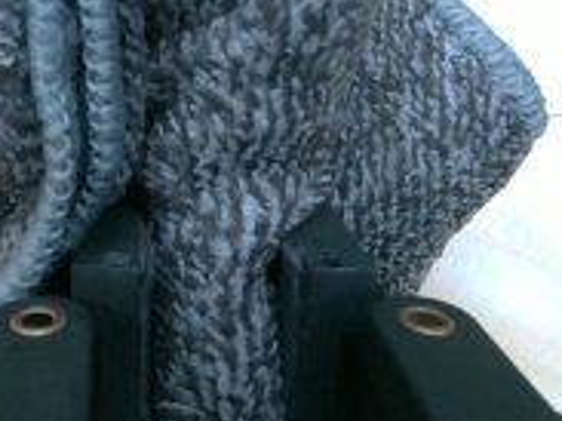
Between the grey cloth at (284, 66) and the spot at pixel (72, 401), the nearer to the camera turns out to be the spot at pixel (72, 401).
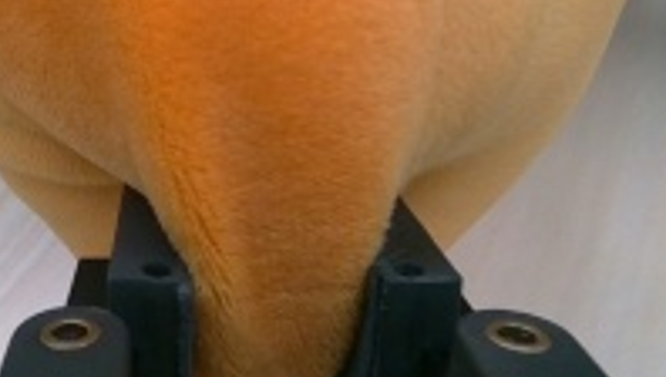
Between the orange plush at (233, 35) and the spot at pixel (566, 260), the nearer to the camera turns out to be the orange plush at (233, 35).
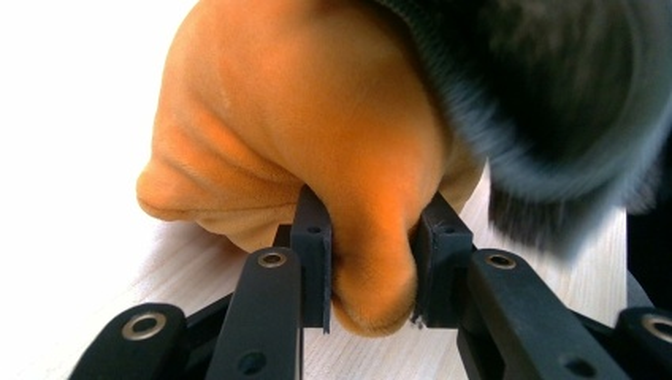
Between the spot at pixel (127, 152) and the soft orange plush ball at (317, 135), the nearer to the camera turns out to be the soft orange plush ball at (317, 135).
